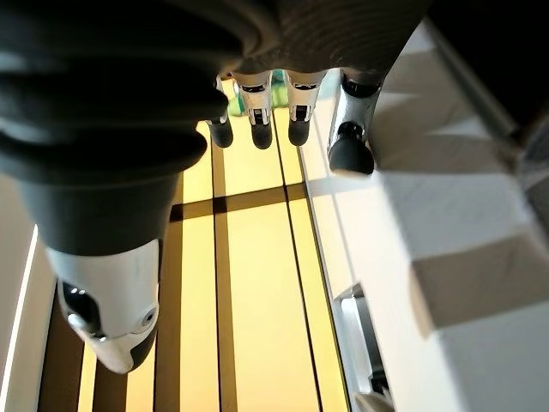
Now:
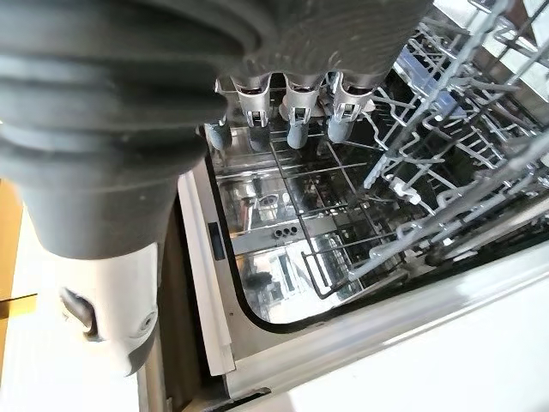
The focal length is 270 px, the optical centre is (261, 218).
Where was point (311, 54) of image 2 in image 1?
on the gripper
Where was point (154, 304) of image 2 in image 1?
on the gripper
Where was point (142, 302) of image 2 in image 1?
on the gripper
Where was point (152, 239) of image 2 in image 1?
on the gripper
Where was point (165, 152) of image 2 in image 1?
on the gripper
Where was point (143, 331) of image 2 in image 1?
on the gripper
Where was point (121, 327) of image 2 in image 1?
on the gripper
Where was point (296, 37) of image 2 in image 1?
on the gripper
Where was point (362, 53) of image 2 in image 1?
on the gripper
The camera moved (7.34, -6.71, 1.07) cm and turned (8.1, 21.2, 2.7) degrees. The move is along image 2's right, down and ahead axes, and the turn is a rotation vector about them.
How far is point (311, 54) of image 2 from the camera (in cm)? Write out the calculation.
Same point in image 1: it moves with the camera, so can't triangulate
Estimated depth ≈ 7.0 cm
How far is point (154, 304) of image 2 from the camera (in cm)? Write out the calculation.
Same point in image 1: it moves with the camera, so can't triangulate
Estimated depth ≈ 7.1 cm
